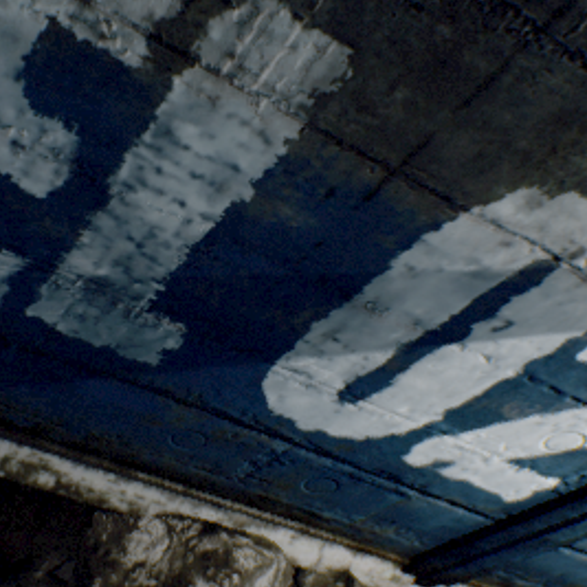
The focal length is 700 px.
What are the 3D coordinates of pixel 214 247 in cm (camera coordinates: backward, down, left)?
(-154, -11, 18)

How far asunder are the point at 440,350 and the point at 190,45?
3.41 feet

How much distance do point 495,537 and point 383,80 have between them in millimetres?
1935

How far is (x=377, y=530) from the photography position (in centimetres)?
271

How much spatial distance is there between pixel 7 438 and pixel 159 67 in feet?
4.68

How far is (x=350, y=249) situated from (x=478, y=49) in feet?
1.64

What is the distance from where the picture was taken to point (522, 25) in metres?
1.19

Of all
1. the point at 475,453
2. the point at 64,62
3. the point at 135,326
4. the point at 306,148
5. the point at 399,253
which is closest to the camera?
the point at 64,62

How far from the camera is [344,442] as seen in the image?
86.9 inches

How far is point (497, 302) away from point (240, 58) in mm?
871

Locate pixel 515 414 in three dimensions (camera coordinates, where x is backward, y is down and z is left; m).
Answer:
(-2.10, 0.33, -0.59)

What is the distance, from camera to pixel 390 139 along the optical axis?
135cm

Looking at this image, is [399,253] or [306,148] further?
[399,253]

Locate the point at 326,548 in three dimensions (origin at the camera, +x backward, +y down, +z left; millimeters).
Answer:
(-2739, 949, -99)

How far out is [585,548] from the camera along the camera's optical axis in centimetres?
282

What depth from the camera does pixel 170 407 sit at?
2.04 meters

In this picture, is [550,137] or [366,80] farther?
[550,137]

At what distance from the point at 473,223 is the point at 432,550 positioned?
171 centimetres

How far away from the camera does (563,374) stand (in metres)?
1.96

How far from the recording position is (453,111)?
4.29 ft

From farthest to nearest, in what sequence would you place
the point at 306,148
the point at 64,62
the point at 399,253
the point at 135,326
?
the point at 135,326 > the point at 399,253 > the point at 306,148 > the point at 64,62

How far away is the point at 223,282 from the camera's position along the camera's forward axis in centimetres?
163

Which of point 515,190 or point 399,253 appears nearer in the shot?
point 515,190
